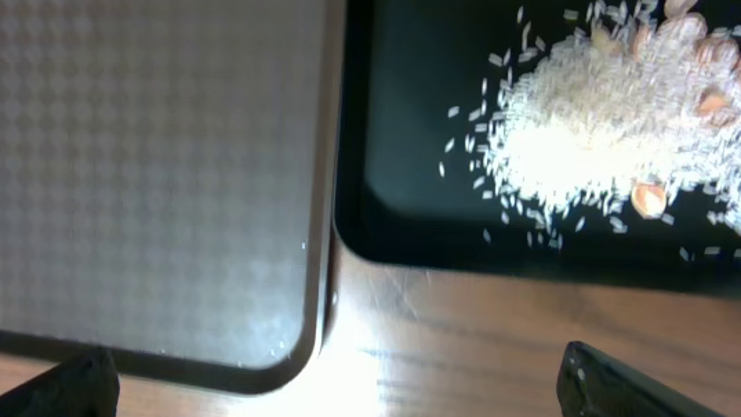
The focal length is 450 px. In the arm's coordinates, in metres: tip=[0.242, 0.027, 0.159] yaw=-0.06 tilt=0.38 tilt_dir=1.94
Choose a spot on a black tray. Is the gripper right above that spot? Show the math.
Black tray: pixel (429, 21)
Spot straight below the gripper: (374, 266)
Gap right in the picture ≈ 0.026 m
Gap up in the picture ≈ 0.131 m
Picture right, in the arm's axes = (cos(yaw), sin(yaw)) = (cos(-0.06), sin(-0.06)) = (0.998, -0.060)
Picture up, in the arm's axes = (-sin(yaw), cos(yaw)) = (0.060, 0.998)
Move = gap right × picture right + gap up × picture up = 0.026 × (0.998, -0.060) + 0.131 × (0.060, 0.998) = (0.034, 0.129) m
Goal = tip + move = (0.242, 0.027) + (0.034, 0.129) = (0.276, 0.156) m
Length of the move = √(0.034² + 0.129²) = 0.133 m
Lined up (within 0.02 m)? 0.133 ≥ 0.02, so no
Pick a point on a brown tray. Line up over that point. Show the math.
Brown tray: pixel (116, 102)
Spot straight below the gripper: (374, 266)
Gap right in the picture ≈ -0.165 m
Gap up in the picture ≈ 0.092 m
Picture right, in the arm's axes = (cos(yaw), sin(yaw)) = (cos(-0.06), sin(-0.06)) = (0.998, -0.060)
Picture up, in the arm's axes = (-sin(yaw), cos(yaw)) = (0.060, 0.998)
Move = gap right × picture right + gap up × picture up = -0.165 × (0.998, -0.060) + 0.092 × (0.060, 0.998) = (-0.159, 0.102) m
Goal = tip + move = (0.242, 0.027) + (-0.159, 0.102) = (0.083, 0.129) m
Length of the move = √((-0.159)² + 0.102²) = 0.189 m
Lined up to begin with (within 0.02 m)? 0.189 ≥ 0.02, so no
